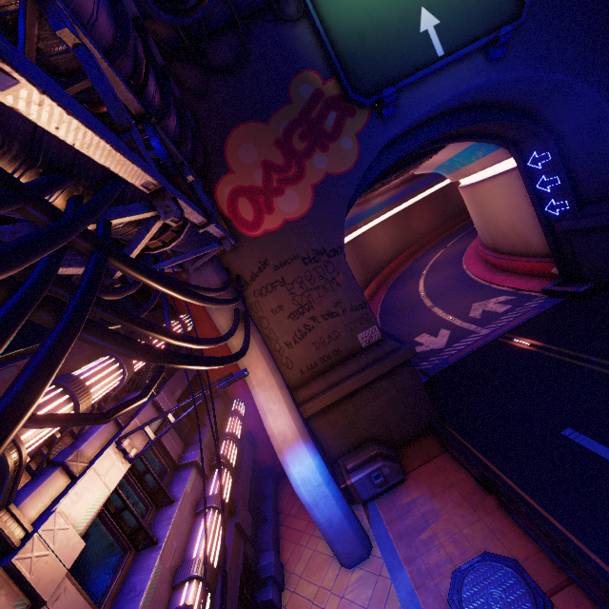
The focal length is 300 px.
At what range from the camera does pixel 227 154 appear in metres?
11.4

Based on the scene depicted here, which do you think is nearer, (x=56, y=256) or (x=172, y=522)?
(x=56, y=256)

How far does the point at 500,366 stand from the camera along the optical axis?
15023 mm

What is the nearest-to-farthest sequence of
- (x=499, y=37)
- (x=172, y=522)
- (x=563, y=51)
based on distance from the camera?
(x=172, y=522) → (x=499, y=37) → (x=563, y=51)

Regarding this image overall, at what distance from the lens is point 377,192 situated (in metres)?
43.0

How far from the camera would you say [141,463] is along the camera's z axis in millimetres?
8109

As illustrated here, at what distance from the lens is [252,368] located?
10.5 meters

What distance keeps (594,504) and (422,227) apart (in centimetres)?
5173

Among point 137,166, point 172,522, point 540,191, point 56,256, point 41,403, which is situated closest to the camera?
point 56,256

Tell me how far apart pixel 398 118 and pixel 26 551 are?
1519 centimetres

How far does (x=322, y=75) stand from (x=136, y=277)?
1206 centimetres

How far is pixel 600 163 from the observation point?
566 inches

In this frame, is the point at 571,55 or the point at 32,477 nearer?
the point at 32,477

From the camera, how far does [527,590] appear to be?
7.04 metres

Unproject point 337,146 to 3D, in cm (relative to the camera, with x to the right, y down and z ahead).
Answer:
(128, -617, 1186)

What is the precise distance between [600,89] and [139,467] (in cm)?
2197

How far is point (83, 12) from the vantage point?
13.2 ft

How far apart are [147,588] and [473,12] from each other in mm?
19252

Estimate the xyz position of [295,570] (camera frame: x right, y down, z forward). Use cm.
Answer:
(-31, 910, 1042)

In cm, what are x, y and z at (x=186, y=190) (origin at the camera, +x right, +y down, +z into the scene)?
(-222, -215, 575)

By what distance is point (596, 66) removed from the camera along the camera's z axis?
41.6 feet

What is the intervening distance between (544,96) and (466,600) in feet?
63.2

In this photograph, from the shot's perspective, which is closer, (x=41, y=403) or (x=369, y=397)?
(x=41, y=403)
